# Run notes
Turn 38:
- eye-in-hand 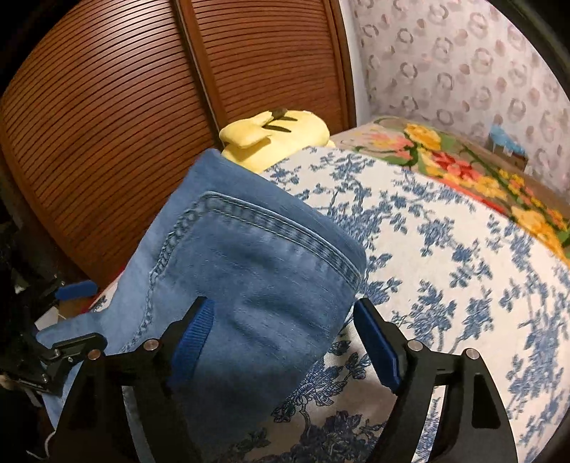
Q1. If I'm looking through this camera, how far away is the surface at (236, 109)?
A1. Around 0.633 meters

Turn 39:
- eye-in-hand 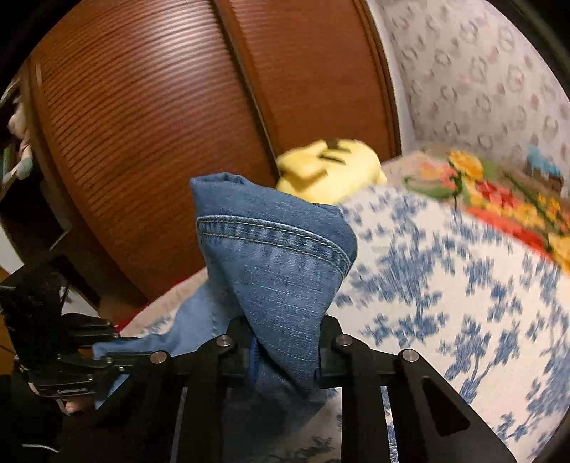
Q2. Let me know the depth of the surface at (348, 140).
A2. Around 0.861 meters

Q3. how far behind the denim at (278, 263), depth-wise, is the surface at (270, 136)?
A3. Around 0.584 meters

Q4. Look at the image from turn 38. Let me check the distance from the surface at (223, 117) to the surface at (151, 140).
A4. Around 0.241 meters

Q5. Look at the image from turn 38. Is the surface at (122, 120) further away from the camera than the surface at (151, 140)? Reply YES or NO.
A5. NO

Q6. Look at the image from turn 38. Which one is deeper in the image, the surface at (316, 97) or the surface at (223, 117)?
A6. The surface at (316, 97)

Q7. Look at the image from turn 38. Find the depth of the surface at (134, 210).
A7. Around 0.575 meters

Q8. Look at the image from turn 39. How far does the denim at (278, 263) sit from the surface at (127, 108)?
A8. Around 0.646 meters

